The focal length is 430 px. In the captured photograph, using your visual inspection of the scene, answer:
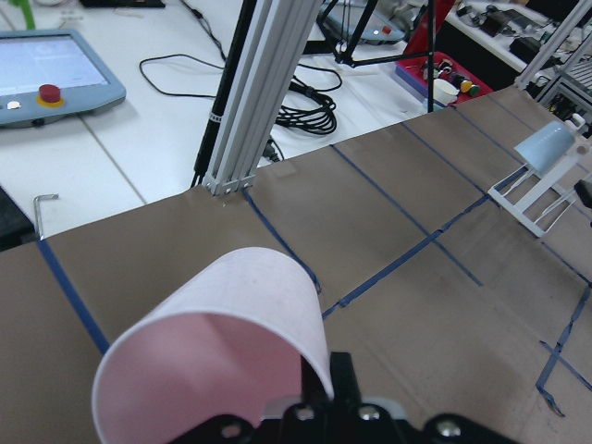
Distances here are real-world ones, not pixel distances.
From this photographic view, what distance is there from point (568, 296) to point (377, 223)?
1.142ft

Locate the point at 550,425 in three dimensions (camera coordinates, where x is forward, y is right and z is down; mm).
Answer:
(523, 309, 248)

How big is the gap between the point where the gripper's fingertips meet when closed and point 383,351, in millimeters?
358

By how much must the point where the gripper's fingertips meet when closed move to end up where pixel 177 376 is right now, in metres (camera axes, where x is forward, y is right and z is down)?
(0.013, -0.061, 0.004)

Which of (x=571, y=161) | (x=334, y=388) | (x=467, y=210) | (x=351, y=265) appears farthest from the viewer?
(x=571, y=161)

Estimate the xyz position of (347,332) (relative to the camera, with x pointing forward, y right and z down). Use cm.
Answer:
(49.3, 5.6, 12.5)

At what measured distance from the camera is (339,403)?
0.404ft

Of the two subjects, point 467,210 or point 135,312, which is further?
point 467,210

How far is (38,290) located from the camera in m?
0.397

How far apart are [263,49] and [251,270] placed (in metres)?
0.343

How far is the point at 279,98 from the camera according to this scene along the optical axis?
0.508 m

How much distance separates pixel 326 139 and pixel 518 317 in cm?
47.6

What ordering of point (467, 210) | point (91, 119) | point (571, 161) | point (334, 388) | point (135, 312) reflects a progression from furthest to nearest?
1. point (571, 161)
2. point (467, 210)
3. point (91, 119)
4. point (135, 312)
5. point (334, 388)

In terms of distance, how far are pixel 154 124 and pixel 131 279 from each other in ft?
1.105

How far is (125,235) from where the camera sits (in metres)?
0.461

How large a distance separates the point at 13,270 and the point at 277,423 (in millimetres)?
384

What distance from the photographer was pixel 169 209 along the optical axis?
1.643 feet

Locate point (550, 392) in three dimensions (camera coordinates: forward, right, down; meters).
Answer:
(0.555, 0.328, 0.219)

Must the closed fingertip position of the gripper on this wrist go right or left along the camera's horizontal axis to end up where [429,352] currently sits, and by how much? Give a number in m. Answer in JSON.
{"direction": "right", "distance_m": 0.147}

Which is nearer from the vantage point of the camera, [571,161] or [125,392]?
[125,392]

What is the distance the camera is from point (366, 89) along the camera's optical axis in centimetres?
109.0

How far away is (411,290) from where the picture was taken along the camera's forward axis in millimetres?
568

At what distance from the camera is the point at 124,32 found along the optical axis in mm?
797

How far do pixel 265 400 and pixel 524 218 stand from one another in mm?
723

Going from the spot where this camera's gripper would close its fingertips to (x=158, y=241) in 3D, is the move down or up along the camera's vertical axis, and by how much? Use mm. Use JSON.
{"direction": "up", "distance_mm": 38}

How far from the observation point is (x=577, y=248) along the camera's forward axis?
2.577 ft

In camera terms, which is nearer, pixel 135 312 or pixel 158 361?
pixel 158 361
